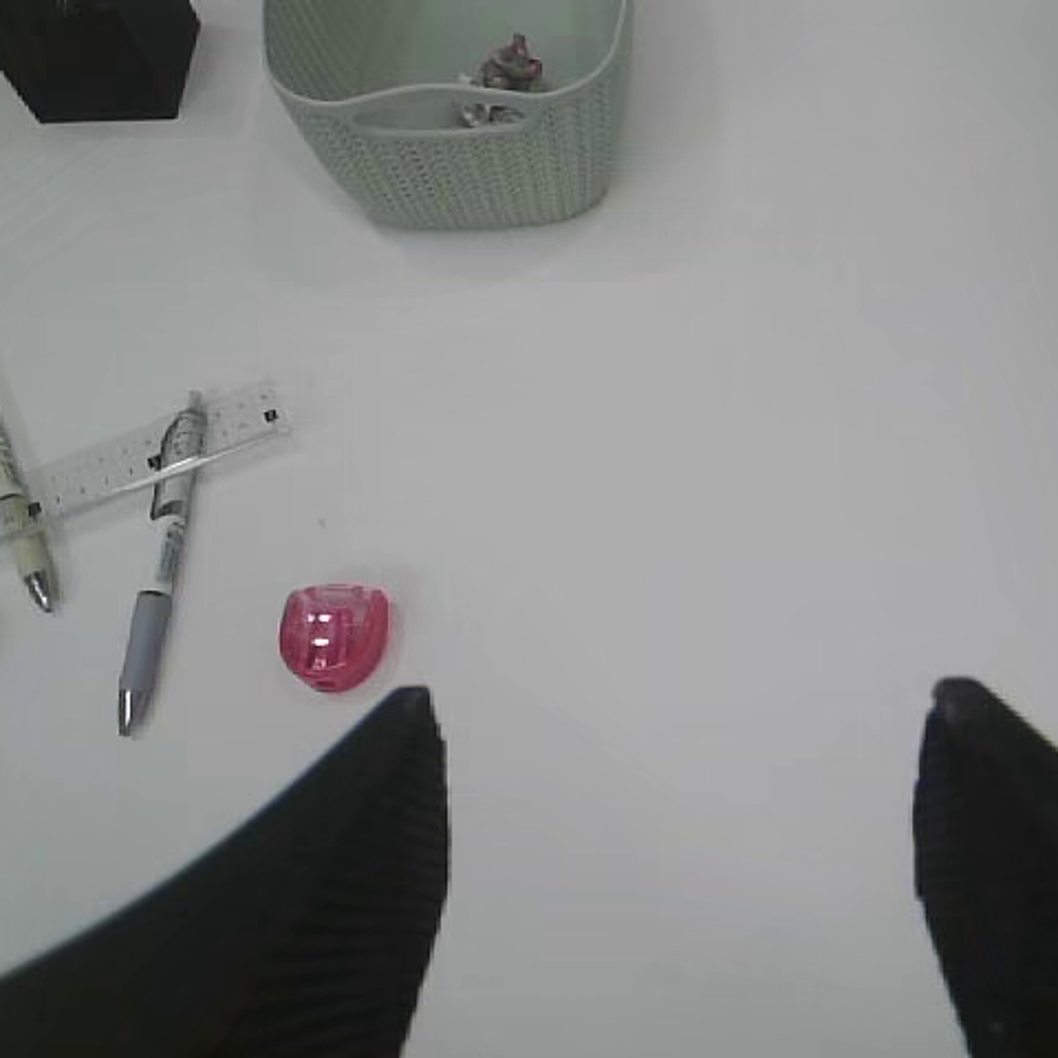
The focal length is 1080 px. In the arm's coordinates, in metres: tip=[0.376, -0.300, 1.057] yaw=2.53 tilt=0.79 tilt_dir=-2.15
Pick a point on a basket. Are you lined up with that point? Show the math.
Basket: at (452, 164)
Going straight down, the gripper lands at: (688, 842)
Error right in the image ≈ -0.094 m
Error up in the image ≈ 0.277 m
Image right, in the arm's axes = (cos(yaw), sin(yaw)) = (cos(2.53), sin(2.53)) = (-0.819, 0.574)
Image up, in the arm's axes = (-sin(yaw), cos(yaw)) = (-0.574, -0.819)
Move = error right × image right + error up × image up = -0.094 × (-0.819, 0.574) + 0.277 × (-0.574, -0.819) = (-0.082, -0.281) m
New position = tip + move = (0.376, -0.300) + (-0.082, -0.281) = (0.294, -0.581) m
Distance to move = √((-0.082)² + (-0.281)²) = 0.293 m
Lined up (within 0.02 m)? 0.293 ≥ 0.02, so no
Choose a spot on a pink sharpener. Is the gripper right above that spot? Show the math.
Pink sharpener: at (331, 638)
Going straight down, the gripper lands at: (688, 842)
Error right in the image ≈ -0.133 m
Error up in the image ≈ 0.076 m
Image right, in the arm's axes = (cos(yaw), sin(yaw)) = (cos(2.53), sin(2.53)) = (-0.819, 0.574)
Image up, in the arm's axes = (-sin(yaw), cos(yaw)) = (-0.574, -0.819)
Move = error right × image right + error up × image up = -0.133 × (-0.819, 0.574) + 0.076 × (-0.574, -0.819) = (0.065, -0.139) m
New position = tip + move = (0.376, -0.300) + (0.065, -0.139) = (0.441, -0.439) m
Distance to move = √(0.065² + (-0.139)²) = 0.153 m
Lined up (within 0.02 m)? 0.153 ≥ 0.02, so no
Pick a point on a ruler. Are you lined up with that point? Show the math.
Ruler: at (109, 466)
Going straight down, the gripper lands at: (688, 842)
Error right in the image ≈ -0.241 m
Error up in the image ≈ 0.158 m
Image right, in the arm's axes = (cos(yaw), sin(yaw)) = (cos(2.53), sin(2.53)) = (-0.819, 0.574)
Image up, in the arm's axes = (-sin(yaw), cos(yaw)) = (-0.574, -0.819)
Move = error right × image right + error up × image up = -0.241 × (-0.819, 0.574) + 0.158 × (-0.574, -0.819) = (0.107, -0.268) m
New position = tip + move = (0.376, -0.300) + (0.107, -0.268) = (0.483, -0.568) m
Distance to move = √(0.107² + (-0.268)²) = 0.289 m
Lined up (within 0.02 m)? 0.289 ≥ 0.02, so no
